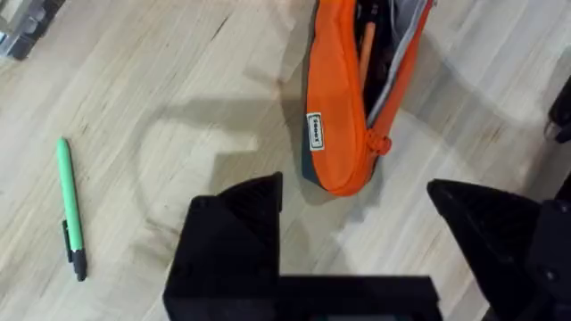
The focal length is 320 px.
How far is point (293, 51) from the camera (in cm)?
35.8
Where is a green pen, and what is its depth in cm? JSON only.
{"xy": [69, 207], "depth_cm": 32.4}
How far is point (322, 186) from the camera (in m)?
0.35
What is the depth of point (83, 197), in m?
0.33
